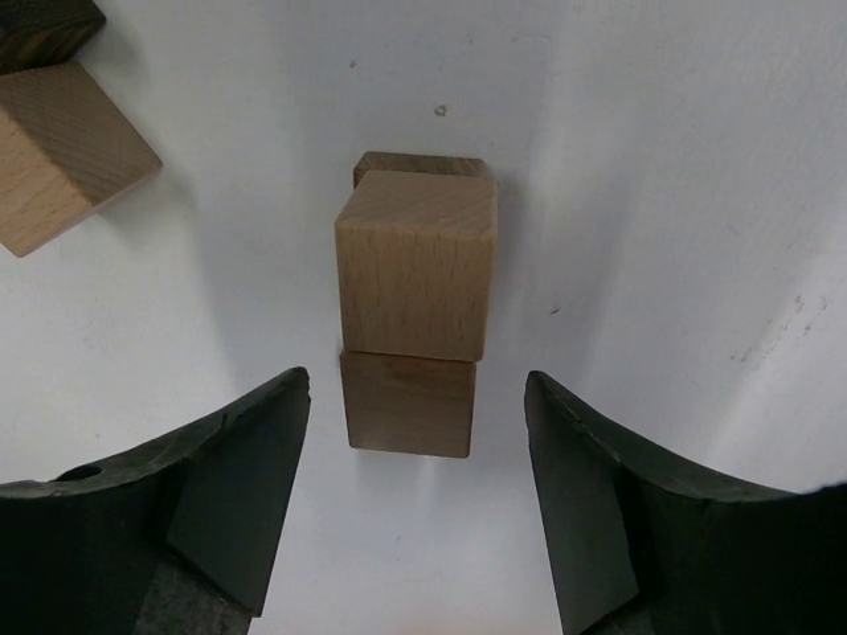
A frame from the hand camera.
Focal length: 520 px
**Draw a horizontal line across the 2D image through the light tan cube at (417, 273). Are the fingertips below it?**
yes

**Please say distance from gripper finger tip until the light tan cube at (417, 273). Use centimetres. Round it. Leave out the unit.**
6

